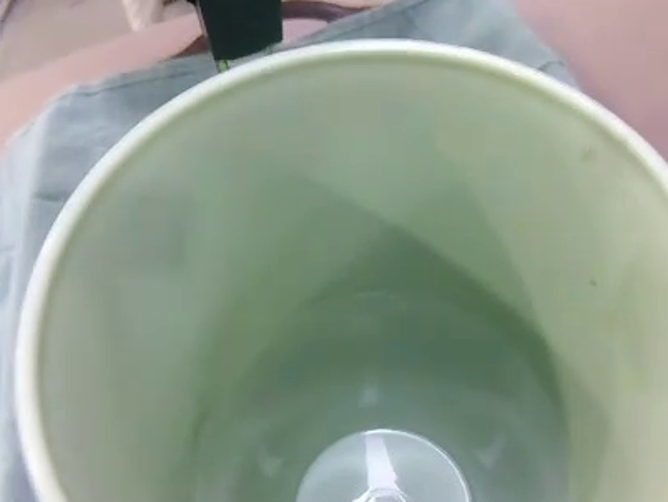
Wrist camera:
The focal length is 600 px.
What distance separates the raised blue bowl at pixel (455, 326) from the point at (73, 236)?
Raised blue bowl not found
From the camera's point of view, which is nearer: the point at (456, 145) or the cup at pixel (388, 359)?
The point at (456, 145)
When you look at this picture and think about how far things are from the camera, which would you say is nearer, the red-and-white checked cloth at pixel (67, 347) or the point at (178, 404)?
Not in frame
